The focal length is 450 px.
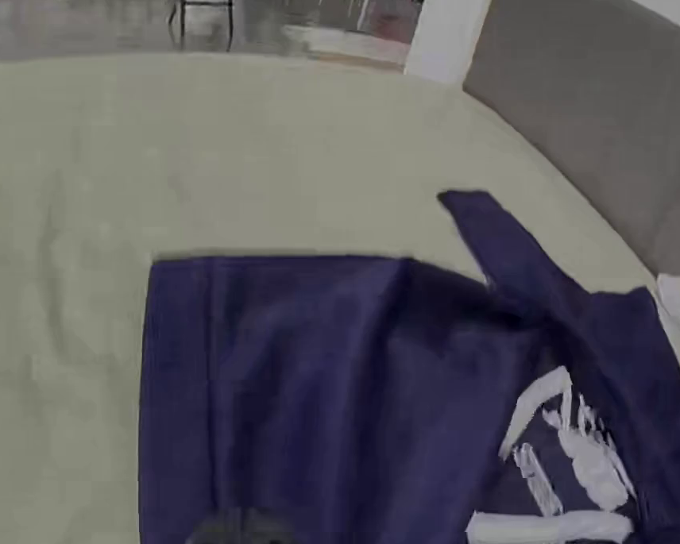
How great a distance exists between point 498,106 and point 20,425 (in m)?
1.077

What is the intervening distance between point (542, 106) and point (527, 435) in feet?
2.524

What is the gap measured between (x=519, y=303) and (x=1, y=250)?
0.487 m

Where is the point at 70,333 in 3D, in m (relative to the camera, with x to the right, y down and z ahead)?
(-0.201, 0.043, 0.295)

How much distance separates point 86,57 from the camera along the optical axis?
0.743 metres

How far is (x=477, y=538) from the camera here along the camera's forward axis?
0.846 feet

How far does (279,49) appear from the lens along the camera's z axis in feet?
9.178

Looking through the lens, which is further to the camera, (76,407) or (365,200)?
(365,200)

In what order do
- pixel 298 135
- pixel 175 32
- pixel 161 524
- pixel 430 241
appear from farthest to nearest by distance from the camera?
pixel 175 32, pixel 298 135, pixel 430 241, pixel 161 524

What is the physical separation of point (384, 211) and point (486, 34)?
75.0 centimetres

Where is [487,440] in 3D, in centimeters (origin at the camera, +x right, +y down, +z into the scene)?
(10.9, 11.5, 29.9)

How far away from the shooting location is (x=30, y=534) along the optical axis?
18.7cm

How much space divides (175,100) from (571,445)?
66.9cm

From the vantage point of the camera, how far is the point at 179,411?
27.0cm

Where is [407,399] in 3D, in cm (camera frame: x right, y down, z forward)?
(5.1, 9.0, 31.6)

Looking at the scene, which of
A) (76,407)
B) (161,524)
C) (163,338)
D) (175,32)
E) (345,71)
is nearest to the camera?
(161,524)

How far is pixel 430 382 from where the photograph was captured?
332 mm

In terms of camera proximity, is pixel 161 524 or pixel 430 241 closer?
pixel 161 524

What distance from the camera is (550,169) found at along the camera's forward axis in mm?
845

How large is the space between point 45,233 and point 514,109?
0.947m

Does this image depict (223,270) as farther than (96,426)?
Yes

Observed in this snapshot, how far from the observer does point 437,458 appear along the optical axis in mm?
284

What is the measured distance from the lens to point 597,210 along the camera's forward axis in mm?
777
